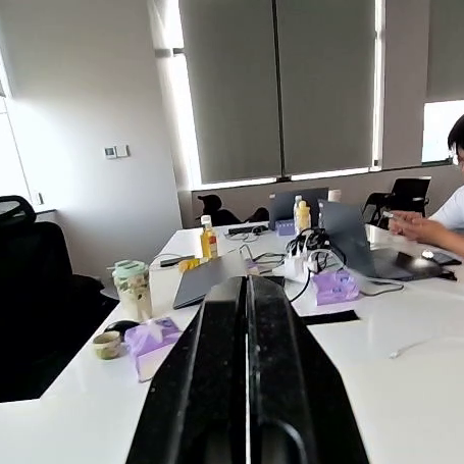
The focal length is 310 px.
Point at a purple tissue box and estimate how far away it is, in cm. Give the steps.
Location: (334, 286)
Opposite edges: (316, 289), (356, 283)
Size in pixels = sqrt((356 - 316)**2 + (289 - 283)**2) = 40 px
True size ~ 10.3 cm
Depth = focal length * true size / size in pixels = 310 * 10.3 / 40 = 79.8 cm
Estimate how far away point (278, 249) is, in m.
1.356
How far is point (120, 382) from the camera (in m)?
0.563
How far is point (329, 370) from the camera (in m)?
0.062
